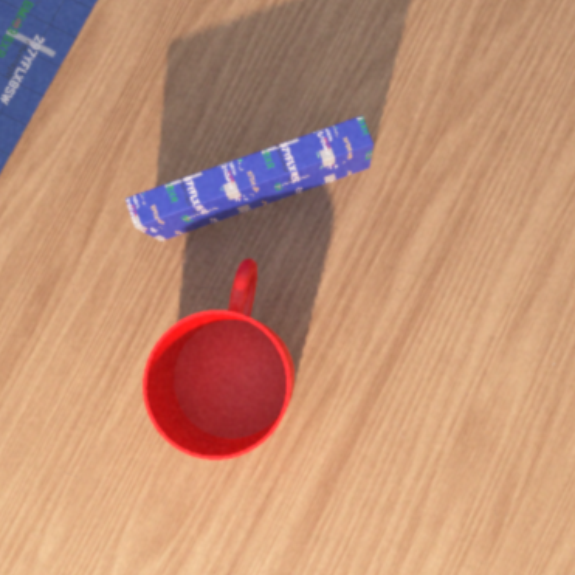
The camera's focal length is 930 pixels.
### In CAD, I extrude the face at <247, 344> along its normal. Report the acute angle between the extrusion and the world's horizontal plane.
90°.

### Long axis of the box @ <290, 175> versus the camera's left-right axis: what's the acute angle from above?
19°.

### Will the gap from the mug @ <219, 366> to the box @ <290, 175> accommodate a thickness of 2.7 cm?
Yes.

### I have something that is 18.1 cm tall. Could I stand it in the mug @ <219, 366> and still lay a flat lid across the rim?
No.

